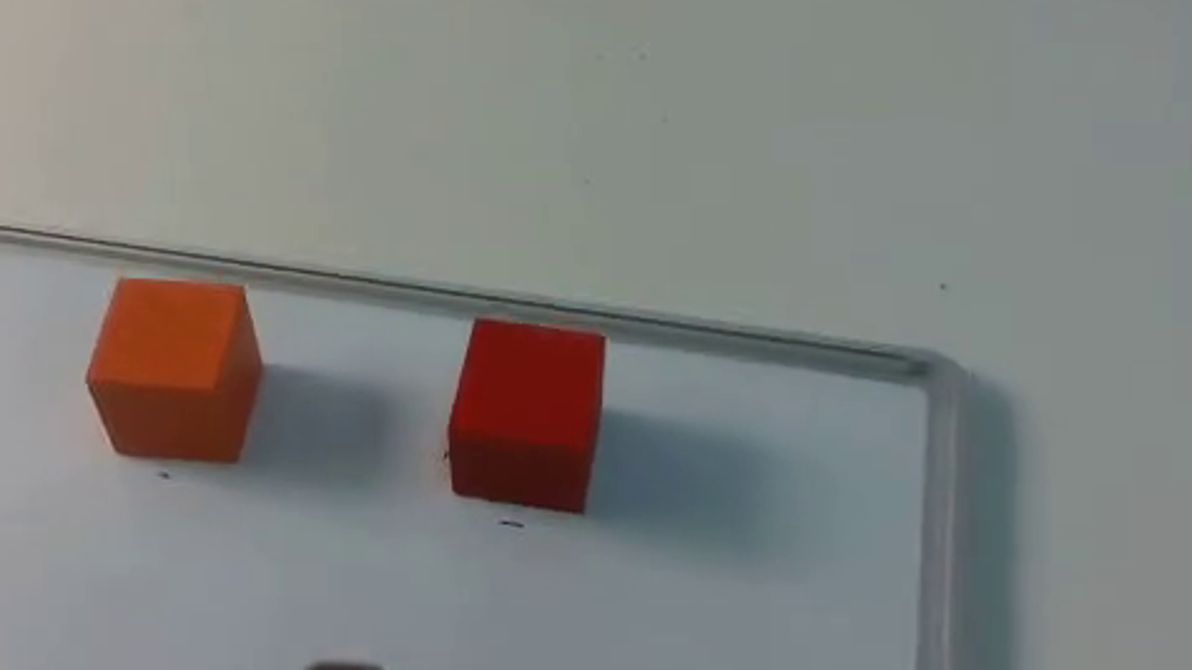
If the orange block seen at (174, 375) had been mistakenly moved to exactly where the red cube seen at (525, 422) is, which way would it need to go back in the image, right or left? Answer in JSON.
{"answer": "left"}

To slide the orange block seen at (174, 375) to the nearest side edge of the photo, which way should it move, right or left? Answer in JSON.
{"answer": "left"}

